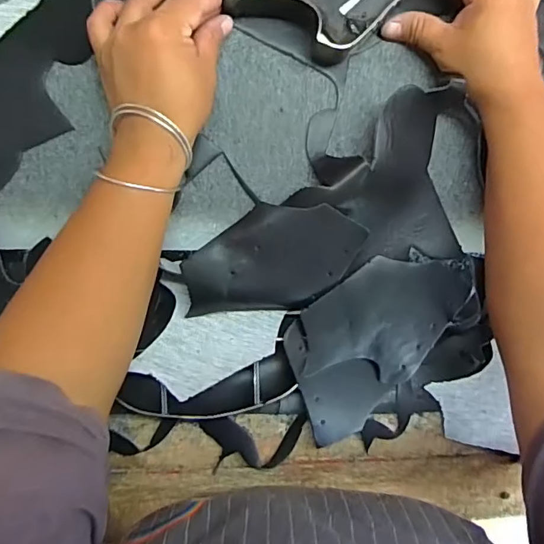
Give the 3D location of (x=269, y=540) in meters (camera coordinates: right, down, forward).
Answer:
(-0.001, 0.128, 0.230)

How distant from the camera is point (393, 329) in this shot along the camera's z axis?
0.412 metres

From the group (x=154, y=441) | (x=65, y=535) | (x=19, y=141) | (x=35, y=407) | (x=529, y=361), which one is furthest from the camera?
(x=154, y=441)

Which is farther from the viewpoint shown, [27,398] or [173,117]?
[173,117]

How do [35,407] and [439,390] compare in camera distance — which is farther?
[439,390]

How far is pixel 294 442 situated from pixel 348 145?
0.261 metres

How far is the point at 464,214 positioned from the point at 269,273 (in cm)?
17.8

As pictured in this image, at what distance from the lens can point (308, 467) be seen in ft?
1.366

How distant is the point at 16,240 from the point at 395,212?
307 millimetres

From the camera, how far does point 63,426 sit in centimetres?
27.8

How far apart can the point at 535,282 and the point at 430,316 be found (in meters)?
0.104

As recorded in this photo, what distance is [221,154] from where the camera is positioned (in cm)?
38.5

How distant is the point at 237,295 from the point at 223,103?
157 mm

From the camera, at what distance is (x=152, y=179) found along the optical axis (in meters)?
0.333

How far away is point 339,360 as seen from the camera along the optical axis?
403mm

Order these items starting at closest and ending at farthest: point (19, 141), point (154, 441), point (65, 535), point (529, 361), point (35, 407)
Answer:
point (65, 535), point (35, 407), point (529, 361), point (19, 141), point (154, 441)

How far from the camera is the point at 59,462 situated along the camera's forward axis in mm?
270

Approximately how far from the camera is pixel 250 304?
1.297ft

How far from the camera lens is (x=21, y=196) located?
1.223 ft

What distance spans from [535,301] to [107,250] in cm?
29.1

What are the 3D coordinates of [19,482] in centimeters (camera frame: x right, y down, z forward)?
(-13.3, 11.1, 25.3)

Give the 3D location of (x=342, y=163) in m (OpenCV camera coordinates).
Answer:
(0.057, -0.089, 0.384)
